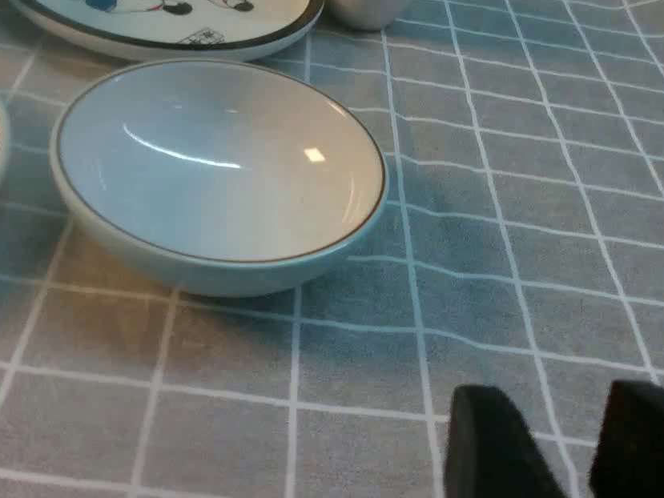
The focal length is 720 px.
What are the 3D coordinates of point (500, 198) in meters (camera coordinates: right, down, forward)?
(0.085, -0.026, 0.372)

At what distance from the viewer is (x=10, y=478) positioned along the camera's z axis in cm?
21.6

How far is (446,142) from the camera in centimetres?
40.0

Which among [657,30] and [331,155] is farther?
[657,30]

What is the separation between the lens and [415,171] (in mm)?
375

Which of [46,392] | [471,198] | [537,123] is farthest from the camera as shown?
[537,123]

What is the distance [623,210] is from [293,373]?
21.5 cm

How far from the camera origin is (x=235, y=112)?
1.076 feet

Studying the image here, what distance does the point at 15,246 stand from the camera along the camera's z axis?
281 millimetres

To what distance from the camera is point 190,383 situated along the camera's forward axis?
0.834ft

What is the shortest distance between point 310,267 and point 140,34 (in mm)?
219

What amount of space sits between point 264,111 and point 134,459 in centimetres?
16.6

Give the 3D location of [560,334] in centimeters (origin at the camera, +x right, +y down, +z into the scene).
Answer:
(9.5, 3.6, 31.1)

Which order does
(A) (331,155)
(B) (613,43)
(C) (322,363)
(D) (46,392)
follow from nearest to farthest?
1. (D) (46,392)
2. (C) (322,363)
3. (A) (331,155)
4. (B) (613,43)

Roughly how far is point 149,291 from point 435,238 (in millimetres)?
135

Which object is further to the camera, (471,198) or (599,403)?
(471,198)

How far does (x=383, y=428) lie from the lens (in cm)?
25.8

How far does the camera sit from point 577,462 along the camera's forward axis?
26.5 centimetres

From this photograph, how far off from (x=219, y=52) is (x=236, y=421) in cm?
21.6

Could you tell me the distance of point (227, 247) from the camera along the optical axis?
30.1cm

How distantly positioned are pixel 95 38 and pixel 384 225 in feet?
0.590

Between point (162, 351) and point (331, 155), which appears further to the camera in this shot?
point (331, 155)

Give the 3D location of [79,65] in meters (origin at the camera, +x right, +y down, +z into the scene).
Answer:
(-0.134, -0.098, 0.380)
